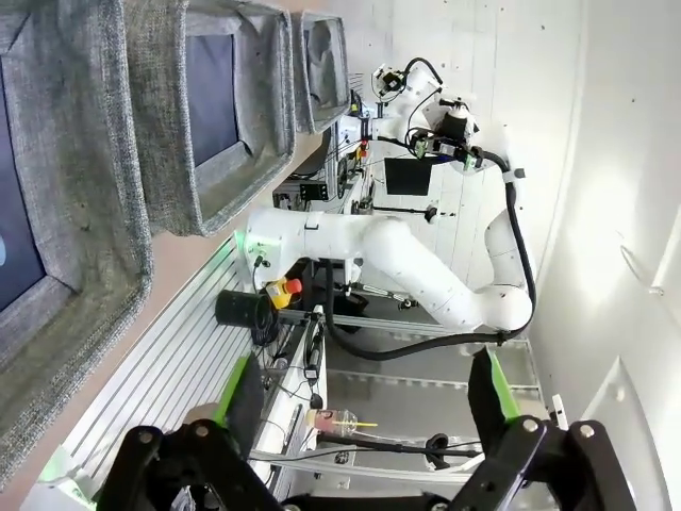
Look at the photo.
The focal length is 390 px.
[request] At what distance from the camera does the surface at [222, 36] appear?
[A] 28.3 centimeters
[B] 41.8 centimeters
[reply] B
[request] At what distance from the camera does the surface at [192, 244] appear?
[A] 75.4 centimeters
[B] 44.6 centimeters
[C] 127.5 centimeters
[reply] B
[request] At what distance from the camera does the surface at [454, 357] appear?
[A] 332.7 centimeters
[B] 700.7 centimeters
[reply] A
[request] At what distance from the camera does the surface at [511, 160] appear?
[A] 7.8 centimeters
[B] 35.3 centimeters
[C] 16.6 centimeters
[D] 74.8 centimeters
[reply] D
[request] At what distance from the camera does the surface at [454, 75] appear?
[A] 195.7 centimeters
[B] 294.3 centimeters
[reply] B
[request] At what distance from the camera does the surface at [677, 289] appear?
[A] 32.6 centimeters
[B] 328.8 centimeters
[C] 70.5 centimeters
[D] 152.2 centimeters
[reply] D
